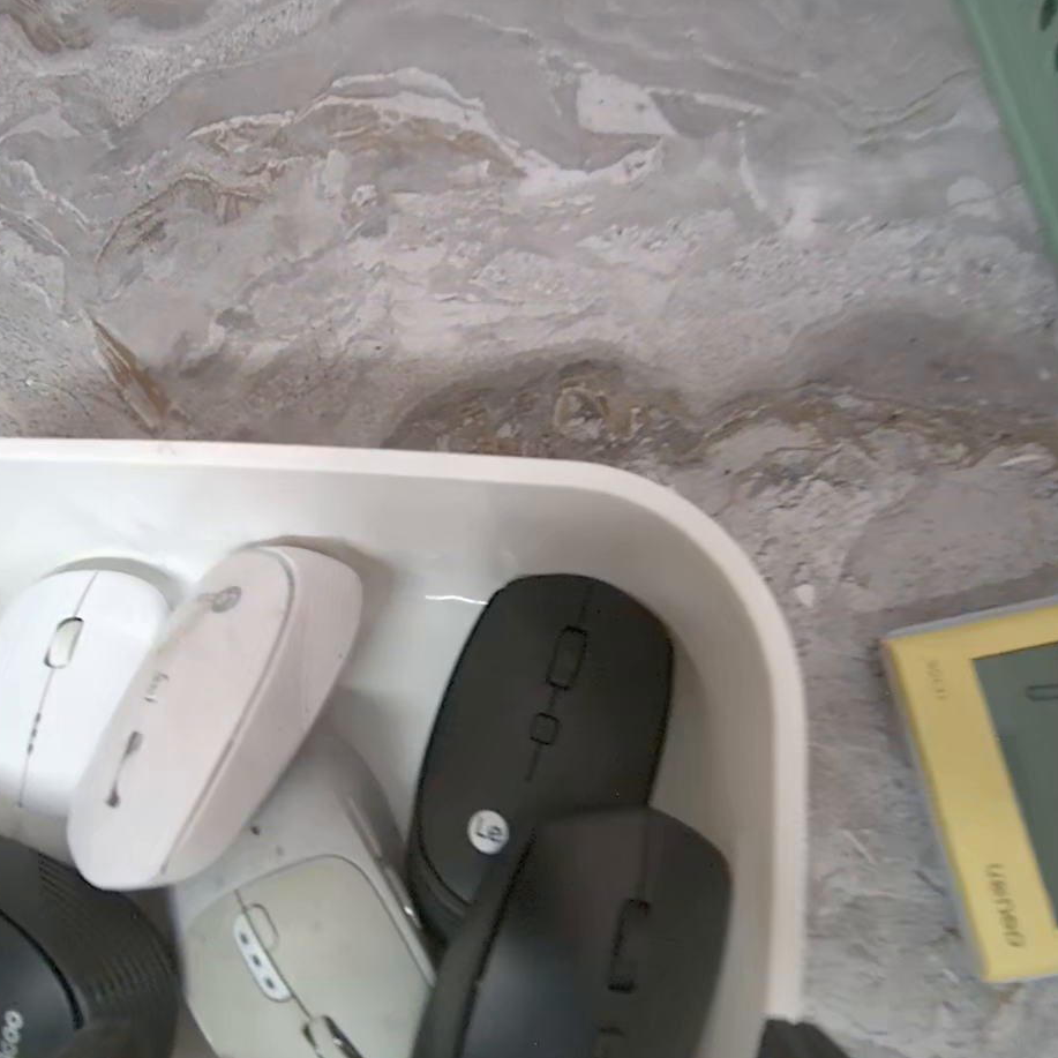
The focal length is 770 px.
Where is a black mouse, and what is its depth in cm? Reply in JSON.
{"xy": [556, 1038], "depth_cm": 16.3}
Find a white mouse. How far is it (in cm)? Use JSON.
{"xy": [241, 668], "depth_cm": 18.9}
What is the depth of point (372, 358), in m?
0.26
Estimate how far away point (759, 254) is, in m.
0.24
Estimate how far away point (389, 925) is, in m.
0.19
